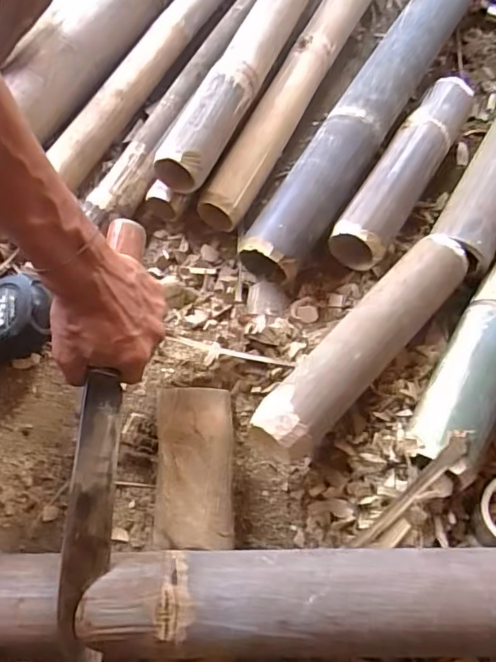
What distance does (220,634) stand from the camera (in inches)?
14.47

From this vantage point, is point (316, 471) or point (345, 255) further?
point (345, 255)

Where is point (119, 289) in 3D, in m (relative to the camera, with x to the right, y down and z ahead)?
(-0.097, -0.031, 0.380)

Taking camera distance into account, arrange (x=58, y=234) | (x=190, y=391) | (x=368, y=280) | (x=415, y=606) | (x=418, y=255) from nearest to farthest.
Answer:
(x=58, y=234)
(x=415, y=606)
(x=190, y=391)
(x=418, y=255)
(x=368, y=280)

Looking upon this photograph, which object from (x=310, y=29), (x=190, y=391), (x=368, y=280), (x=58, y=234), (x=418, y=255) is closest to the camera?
(x=58, y=234)

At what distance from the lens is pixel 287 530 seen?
0.488 metres

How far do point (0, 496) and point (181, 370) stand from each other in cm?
20.7

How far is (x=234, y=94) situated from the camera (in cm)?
53.5

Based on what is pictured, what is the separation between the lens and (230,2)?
0.685m

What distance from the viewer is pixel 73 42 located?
55.7cm

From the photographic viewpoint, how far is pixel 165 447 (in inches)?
18.29

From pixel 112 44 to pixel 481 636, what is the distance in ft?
2.215

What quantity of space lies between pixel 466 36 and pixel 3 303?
735 mm

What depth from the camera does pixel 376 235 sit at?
0.528m

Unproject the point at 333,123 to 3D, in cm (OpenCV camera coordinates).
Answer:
(9.8, -23.7, 58.0)

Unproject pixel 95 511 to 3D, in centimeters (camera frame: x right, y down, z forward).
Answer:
(-11.4, 13.4, 38.1)

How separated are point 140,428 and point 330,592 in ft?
0.741

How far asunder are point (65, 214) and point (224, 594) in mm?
290

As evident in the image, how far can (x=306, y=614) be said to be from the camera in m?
0.371

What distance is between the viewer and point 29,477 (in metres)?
0.481

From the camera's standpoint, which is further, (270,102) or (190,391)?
(270,102)

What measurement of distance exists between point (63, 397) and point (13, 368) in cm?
6.4
